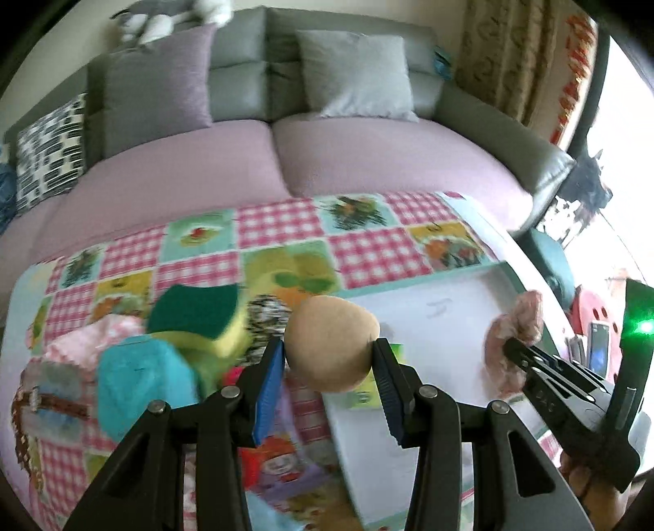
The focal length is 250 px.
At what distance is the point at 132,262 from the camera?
0.291 metres

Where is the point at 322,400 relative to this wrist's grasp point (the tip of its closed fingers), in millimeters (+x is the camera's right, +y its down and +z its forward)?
(-3, 77, 86)

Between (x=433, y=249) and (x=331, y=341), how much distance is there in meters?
0.285

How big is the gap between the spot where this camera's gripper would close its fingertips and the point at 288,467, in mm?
125

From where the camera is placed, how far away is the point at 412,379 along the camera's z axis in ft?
0.275

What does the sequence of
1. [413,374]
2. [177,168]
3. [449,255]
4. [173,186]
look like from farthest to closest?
[177,168] → [173,186] → [449,255] → [413,374]

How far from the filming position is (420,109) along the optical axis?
80.8 cm

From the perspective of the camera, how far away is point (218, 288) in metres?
0.229

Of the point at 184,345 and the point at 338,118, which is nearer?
the point at 184,345

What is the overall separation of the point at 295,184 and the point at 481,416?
49.0 cm

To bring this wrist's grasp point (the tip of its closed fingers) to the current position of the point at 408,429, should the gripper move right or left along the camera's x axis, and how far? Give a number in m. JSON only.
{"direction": "right", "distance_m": 0.026}

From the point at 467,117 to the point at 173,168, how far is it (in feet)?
3.360

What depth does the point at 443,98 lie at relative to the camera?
2.606ft

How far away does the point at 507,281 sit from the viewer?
292mm

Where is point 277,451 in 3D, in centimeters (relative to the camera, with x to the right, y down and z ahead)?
(-4.0, 14.1, 17.0)

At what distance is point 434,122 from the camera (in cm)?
80.1

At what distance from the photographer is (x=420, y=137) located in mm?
623

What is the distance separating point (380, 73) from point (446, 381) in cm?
86.7

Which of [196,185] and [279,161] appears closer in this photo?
[196,185]

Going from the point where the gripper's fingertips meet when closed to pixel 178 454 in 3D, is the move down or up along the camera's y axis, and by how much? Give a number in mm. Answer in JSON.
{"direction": "down", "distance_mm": 20}

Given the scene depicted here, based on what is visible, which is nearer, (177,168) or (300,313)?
(300,313)

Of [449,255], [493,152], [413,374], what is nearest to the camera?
[413,374]

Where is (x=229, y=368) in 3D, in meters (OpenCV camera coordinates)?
(-0.082, 0.075, 0.195)

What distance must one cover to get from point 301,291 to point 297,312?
17.0 centimetres

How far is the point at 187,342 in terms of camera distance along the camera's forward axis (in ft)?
0.639

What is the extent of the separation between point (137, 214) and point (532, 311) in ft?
1.945

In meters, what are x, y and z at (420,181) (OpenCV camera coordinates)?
(0.202, -0.214, 0.481)
